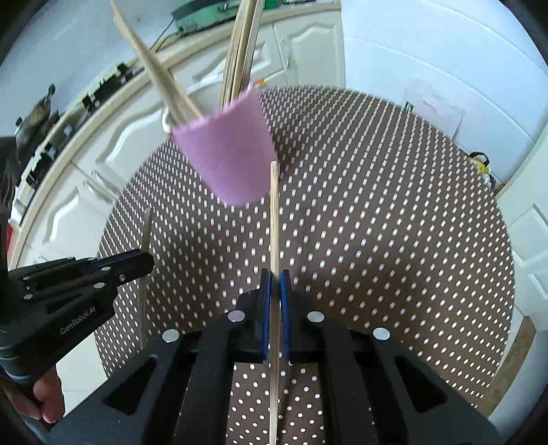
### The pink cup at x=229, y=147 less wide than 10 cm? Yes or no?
Yes.

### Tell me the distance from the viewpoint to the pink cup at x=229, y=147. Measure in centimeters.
About 14.6 cm.

